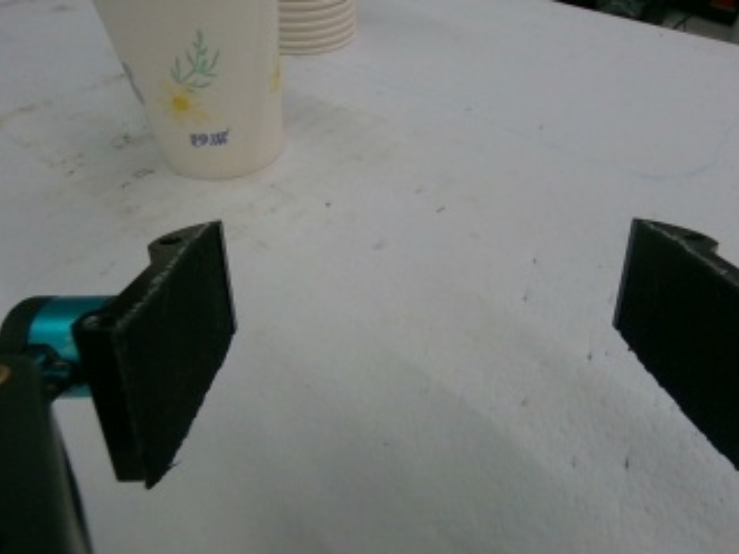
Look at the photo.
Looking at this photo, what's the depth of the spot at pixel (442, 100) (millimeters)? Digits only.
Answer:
266
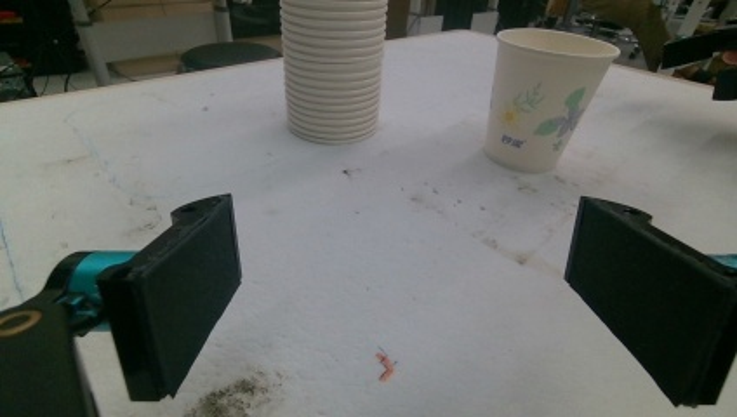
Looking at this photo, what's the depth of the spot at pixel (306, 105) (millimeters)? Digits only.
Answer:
263
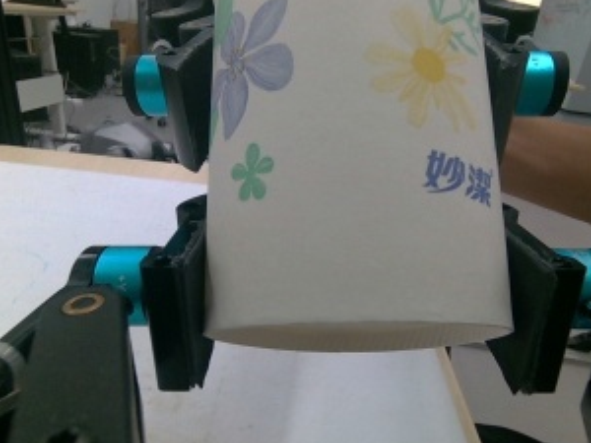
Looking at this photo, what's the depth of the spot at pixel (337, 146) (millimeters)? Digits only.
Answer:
69
